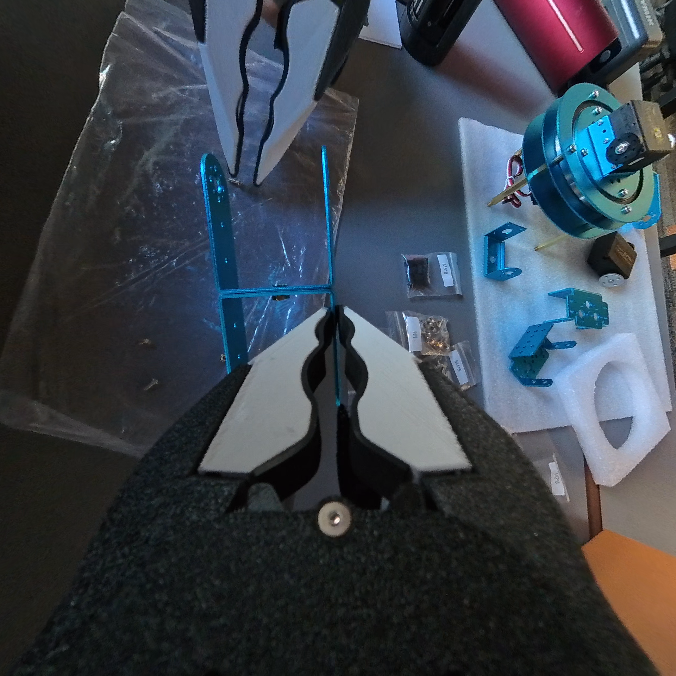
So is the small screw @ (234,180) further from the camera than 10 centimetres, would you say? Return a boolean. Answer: true
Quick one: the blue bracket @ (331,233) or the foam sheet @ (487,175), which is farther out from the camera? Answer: the foam sheet
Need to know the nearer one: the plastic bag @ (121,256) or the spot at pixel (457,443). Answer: the spot at pixel (457,443)
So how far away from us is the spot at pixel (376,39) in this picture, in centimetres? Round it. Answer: ~27 centimetres
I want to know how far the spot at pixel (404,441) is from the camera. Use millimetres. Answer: ~70 millimetres
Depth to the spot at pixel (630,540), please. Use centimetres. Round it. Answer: ~27 centimetres
